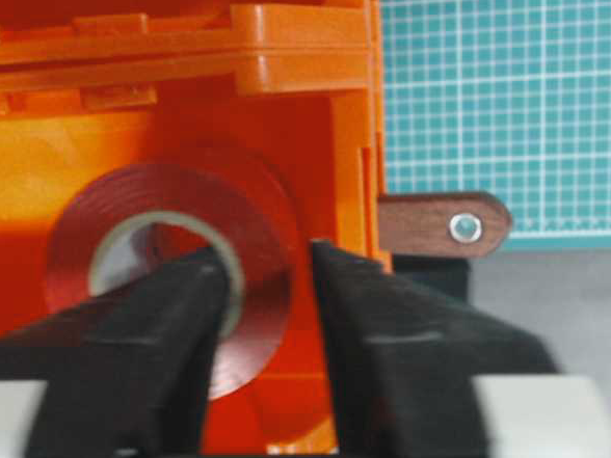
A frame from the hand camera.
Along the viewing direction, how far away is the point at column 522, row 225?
The point at column 522, row 225 lies at roughly 445 millimetres from the camera.
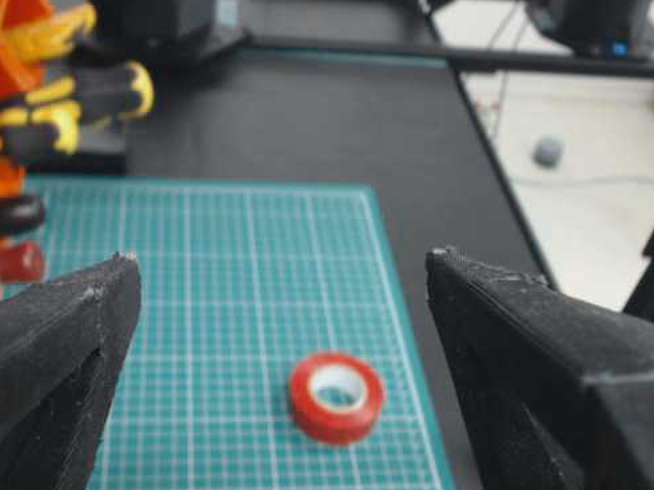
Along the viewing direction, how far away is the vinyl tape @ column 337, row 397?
The vinyl tape @ column 337, row 397 lies at roughly 556 millimetres from the camera.
